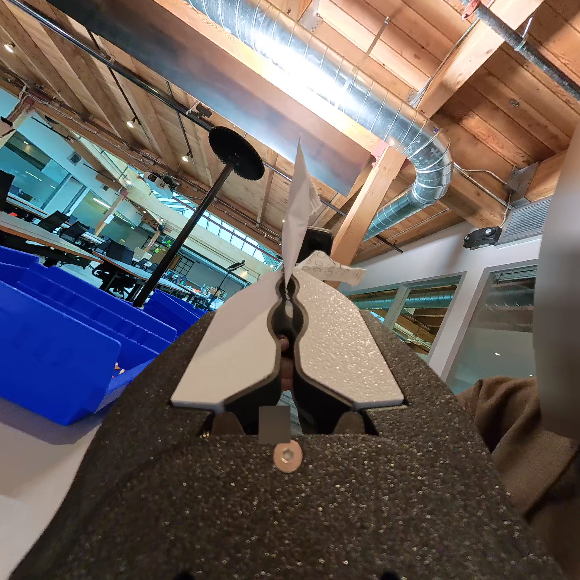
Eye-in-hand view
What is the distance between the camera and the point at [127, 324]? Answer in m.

0.447m

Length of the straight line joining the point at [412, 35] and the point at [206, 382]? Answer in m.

2.838m

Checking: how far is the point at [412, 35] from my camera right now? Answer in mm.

1863mm

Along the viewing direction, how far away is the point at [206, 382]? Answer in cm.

6.9cm

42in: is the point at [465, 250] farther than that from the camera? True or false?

True

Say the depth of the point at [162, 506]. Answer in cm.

4.3cm

